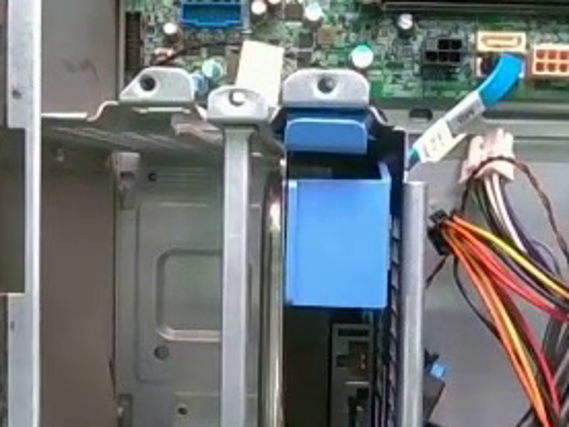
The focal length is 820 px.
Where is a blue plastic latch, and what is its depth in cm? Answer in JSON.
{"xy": [339, 217], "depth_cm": 16.8}
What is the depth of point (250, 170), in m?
0.173
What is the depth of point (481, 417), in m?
0.324
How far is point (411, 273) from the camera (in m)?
0.178
